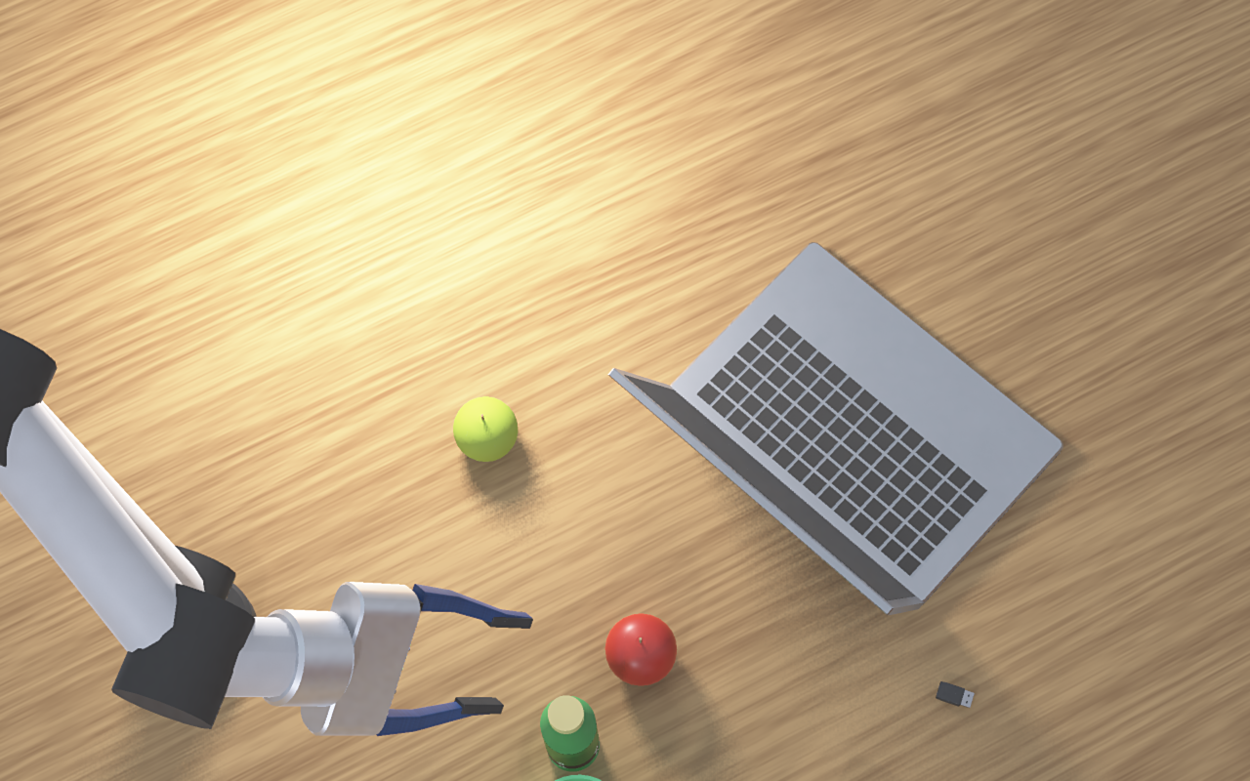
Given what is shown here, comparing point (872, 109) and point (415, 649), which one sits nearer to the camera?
point (415, 649)

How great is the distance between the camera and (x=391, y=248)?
6.613 feet

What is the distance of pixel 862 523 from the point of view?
1892 millimetres

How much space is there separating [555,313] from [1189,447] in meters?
0.615

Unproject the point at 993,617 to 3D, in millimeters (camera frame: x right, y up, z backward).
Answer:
(337, -207, -1871)

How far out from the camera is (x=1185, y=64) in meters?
2.069

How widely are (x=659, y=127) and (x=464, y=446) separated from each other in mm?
398

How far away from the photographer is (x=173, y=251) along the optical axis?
2.019 meters

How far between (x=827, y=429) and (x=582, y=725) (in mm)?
390

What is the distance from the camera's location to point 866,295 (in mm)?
1974

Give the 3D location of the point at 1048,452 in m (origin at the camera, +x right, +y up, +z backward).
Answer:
(0.395, -0.058, -1.914)

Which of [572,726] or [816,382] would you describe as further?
[816,382]

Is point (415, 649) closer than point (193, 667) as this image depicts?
No

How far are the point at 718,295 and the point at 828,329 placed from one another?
0.372 feet

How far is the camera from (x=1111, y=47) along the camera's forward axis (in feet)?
6.819

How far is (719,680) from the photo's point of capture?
6.088 ft

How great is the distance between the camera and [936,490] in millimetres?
1902

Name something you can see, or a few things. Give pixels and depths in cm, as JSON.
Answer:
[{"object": "bottle", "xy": [569, 733], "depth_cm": 171.5}, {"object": "plug", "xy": [954, 694], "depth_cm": 183.8}]
